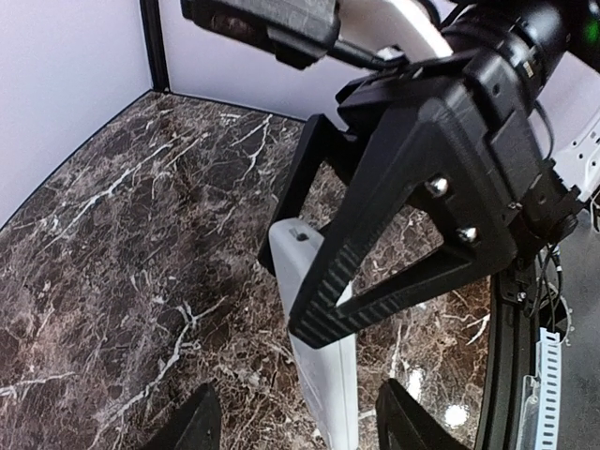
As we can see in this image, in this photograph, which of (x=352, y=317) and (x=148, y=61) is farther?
(x=148, y=61)

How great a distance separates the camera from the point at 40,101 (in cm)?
40.1

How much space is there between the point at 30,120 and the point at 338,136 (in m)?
0.537

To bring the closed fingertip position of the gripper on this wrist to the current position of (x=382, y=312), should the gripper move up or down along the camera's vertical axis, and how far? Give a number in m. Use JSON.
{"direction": "up", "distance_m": 0.026}

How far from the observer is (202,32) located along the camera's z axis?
0.564m

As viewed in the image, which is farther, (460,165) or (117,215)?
(117,215)

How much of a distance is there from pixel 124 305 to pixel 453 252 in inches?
13.50

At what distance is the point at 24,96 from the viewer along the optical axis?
1.200 ft

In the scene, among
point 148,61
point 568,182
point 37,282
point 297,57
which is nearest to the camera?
point 297,57

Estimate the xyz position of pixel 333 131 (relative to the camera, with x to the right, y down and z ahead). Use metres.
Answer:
(0.020, -0.046, 0.151)

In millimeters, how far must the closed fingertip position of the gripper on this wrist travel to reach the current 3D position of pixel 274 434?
216

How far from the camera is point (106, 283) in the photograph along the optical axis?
0.339 m

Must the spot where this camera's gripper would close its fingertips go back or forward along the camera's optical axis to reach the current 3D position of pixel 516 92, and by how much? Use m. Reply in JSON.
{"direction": "back", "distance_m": 0.018}

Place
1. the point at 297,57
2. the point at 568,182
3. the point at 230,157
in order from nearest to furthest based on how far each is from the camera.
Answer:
the point at 297,57 < the point at 568,182 < the point at 230,157

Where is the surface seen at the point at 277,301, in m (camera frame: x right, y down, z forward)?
(-0.016, 0.082, 0.344)

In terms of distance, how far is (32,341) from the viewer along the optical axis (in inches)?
10.93

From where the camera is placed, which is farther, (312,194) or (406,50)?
(312,194)

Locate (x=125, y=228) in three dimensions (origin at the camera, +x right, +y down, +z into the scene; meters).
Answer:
(-0.223, 0.003, 0.391)

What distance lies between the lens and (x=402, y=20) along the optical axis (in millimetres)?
87

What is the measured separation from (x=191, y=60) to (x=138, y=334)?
580mm

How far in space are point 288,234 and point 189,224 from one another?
30.6 cm

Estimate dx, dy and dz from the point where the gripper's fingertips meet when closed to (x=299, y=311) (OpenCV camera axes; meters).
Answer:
(0.000, -0.028, 0.004)

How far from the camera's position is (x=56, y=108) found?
1.443 feet

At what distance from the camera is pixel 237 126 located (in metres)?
0.544

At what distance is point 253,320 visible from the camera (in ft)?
1.080

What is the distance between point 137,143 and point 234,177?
0.202 metres

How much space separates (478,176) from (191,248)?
1.148ft
